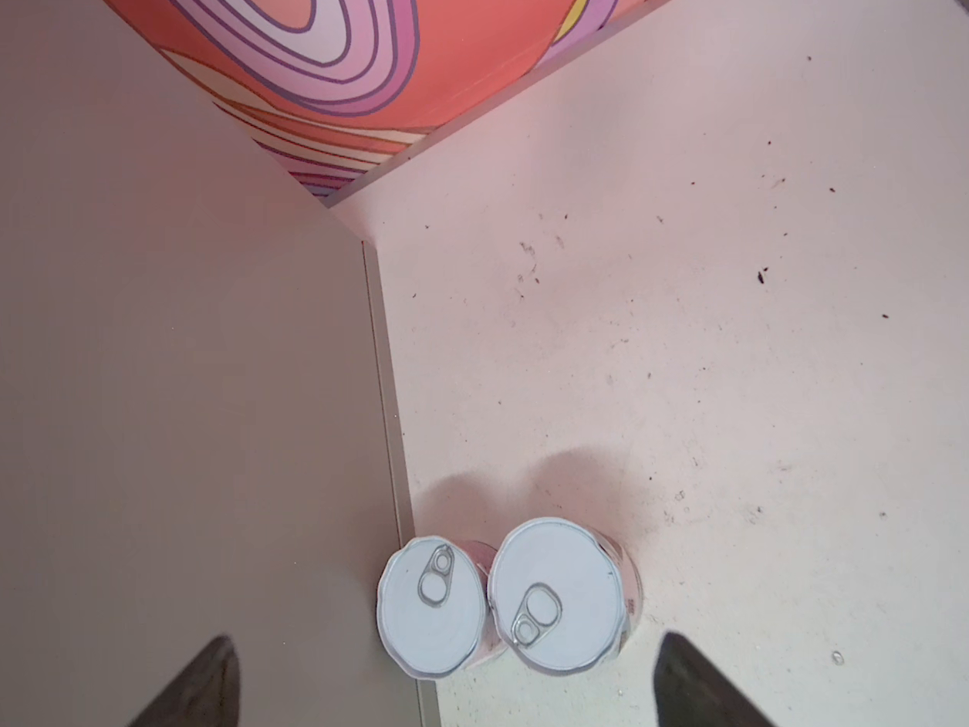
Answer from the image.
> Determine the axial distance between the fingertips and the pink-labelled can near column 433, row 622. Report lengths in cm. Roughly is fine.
approximately 15 cm
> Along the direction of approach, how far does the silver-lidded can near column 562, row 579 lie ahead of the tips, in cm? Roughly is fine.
approximately 14 cm
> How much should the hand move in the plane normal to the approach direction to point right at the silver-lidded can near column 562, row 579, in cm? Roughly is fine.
right 7 cm, then down 14 cm
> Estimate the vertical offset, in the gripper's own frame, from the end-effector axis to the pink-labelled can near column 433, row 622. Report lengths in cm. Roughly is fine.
down 18 cm
